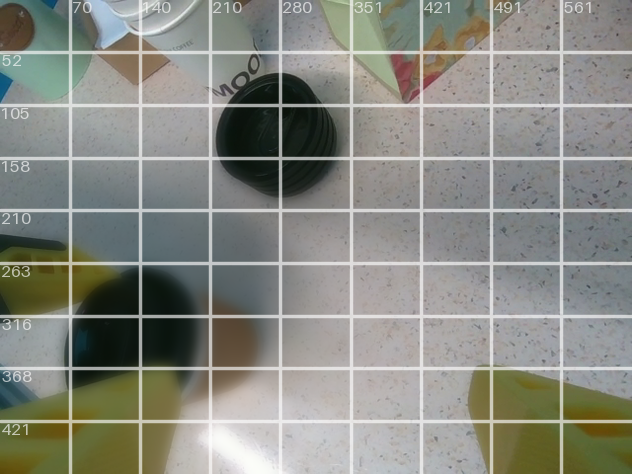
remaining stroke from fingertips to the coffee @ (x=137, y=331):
10.0cm
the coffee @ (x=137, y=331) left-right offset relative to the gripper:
Left by 10.1cm
